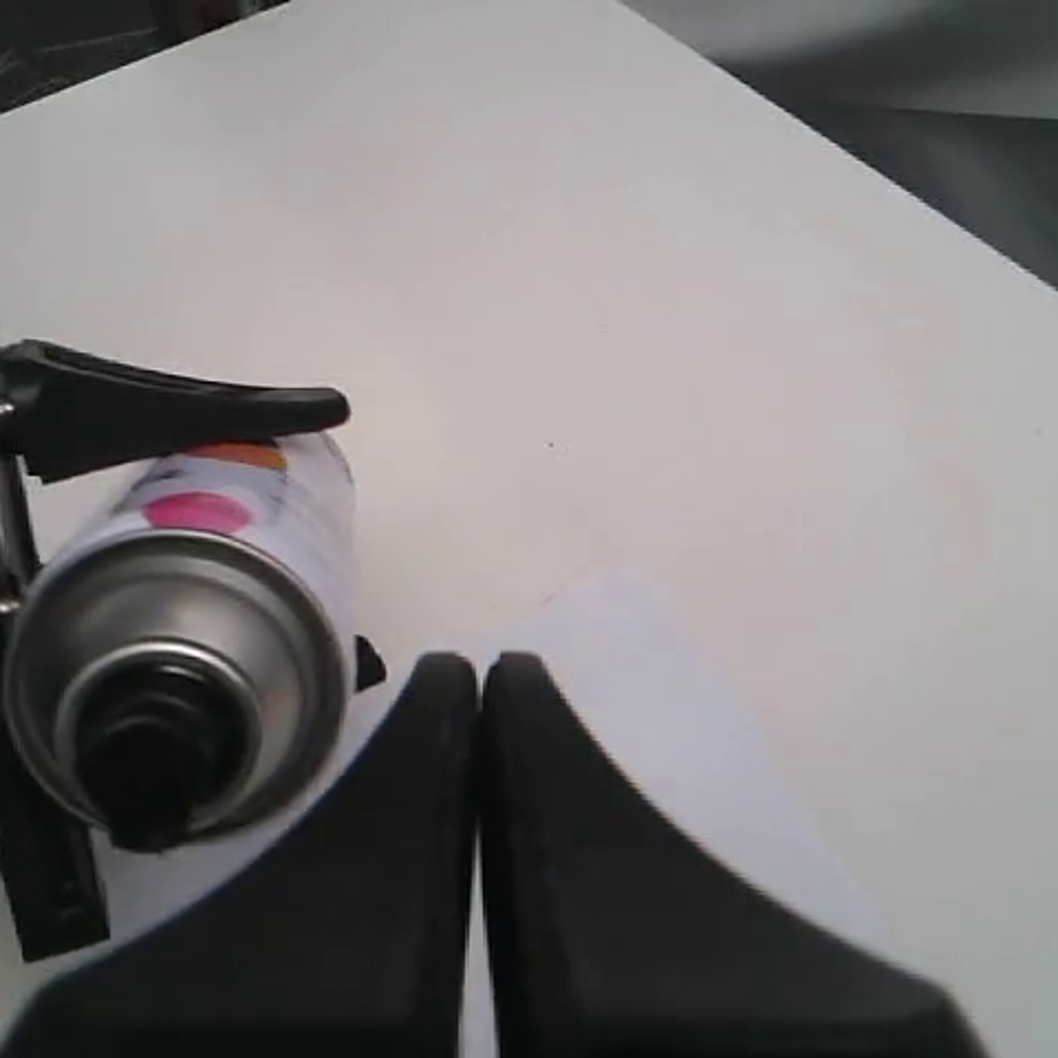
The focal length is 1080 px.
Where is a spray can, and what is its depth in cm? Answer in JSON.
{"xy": [179, 666], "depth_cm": 18.1}
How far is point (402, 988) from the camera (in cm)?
5.6
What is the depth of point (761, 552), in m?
0.374
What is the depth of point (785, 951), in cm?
6.2
